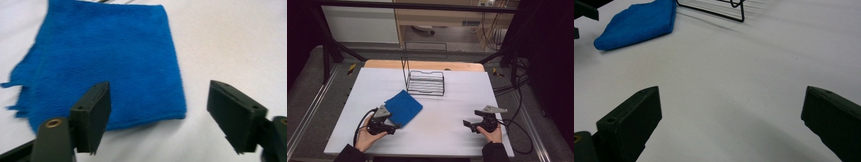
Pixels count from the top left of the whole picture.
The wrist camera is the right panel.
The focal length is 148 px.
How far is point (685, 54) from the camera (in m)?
0.23
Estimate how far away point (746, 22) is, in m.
0.25
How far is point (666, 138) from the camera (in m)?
0.15
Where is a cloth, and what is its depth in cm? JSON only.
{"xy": [638, 22], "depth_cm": 32.1}
